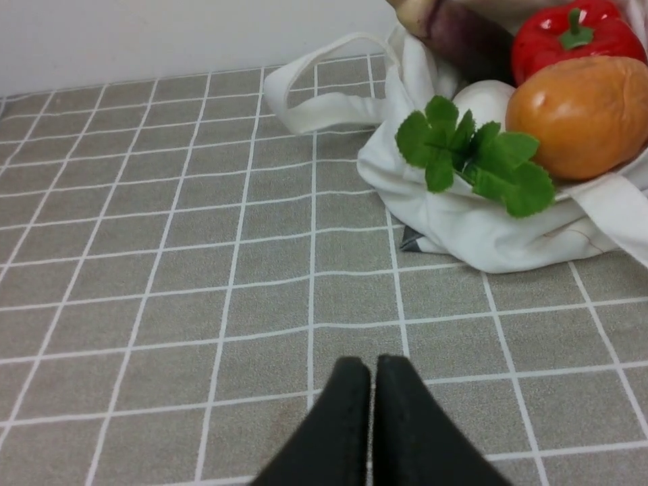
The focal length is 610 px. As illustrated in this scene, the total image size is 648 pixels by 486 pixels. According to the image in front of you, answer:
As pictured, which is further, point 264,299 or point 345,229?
point 345,229

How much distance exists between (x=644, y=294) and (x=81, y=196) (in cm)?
36.3

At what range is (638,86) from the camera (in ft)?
0.948

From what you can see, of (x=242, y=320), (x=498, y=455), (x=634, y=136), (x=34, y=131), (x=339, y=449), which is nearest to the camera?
(x=339, y=449)

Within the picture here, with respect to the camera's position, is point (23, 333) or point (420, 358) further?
point (23, 333)

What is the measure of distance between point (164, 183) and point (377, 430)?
36.5 cm

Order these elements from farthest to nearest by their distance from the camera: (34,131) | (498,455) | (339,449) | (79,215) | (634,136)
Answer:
1. (34,131)
2. (79,215)
3. (634,136)
4. (498,455)
5. (339,449)

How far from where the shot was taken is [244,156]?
1.481 feet

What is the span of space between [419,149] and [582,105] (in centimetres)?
7.8

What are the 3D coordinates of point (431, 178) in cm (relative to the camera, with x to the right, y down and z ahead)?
(5.2, -3.1, 29.0)

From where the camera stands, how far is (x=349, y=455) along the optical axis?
80mm

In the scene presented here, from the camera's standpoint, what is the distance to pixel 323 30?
55.5 cm

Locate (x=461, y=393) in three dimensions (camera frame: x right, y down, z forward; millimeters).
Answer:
(63, 69, 274)

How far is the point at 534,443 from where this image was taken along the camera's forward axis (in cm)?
25.1

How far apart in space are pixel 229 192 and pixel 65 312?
129 millimetres

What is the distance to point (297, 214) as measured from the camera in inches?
15.39

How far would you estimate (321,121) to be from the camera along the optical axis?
16.18 inches

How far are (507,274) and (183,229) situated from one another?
0.202 metres

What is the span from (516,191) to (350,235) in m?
0.116

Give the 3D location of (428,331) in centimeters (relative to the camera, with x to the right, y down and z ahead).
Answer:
(5.2, 4.5, 30.4)

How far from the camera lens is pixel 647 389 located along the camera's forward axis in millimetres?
262

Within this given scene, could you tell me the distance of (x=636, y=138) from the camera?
29.2cm

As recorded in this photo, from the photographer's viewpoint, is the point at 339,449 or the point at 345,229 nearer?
the point at 339,449
